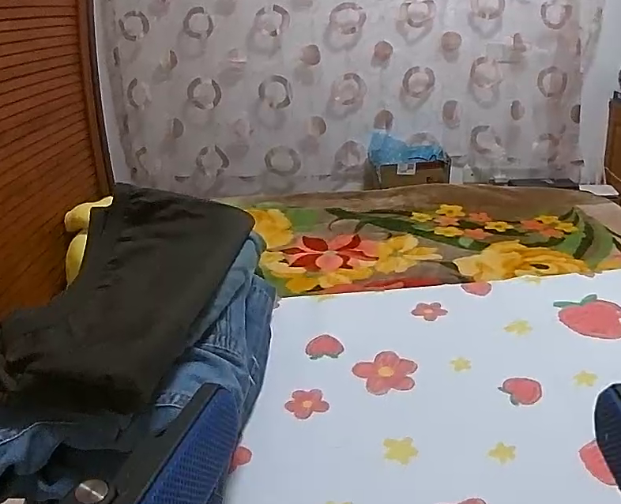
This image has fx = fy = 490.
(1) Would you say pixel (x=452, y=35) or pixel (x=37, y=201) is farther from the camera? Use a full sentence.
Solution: Seen from the camera, of pixel (x=452, y=35) and pixel (x=37, y=201) the further one is pixel (x=452, y=35).
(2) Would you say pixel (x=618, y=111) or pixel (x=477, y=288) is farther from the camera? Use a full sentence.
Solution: Seen from the camera, of pixel (x=618, y=111) and pixel (x=477, y=288) the further one is pixel (x=618, y=111).
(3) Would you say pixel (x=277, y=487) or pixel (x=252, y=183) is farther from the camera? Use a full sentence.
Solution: Seen from the camera, of pixel (x=277, y=487) and pixel (x=252, y=183) the further one is pixel (x=252, y=183).
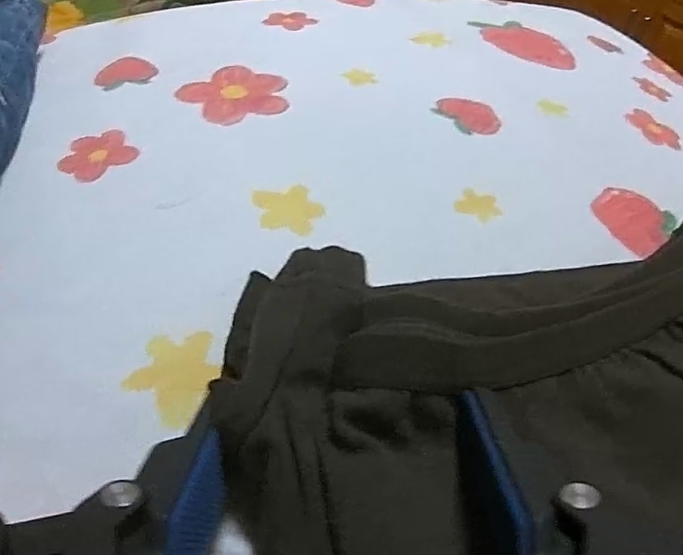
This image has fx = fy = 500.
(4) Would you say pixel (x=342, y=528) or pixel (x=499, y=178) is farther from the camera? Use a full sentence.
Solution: Seen from the camera, of pixel (x=342, y=528) and pixel (x=499, y=178) the further one is pixel (x=499, y=178).
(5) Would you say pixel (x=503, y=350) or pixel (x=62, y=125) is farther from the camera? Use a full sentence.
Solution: Seen from the camera, of pixel (x=503, y=350) and pixel (x=62, y=125) the further one is pixel (x=62, y=125).
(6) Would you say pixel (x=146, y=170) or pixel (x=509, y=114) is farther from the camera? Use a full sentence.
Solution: Seen from the camera, of pixel (x=146, y=170) and pixel (x=509, y=114) the further one is pixel (x=509, y=114).
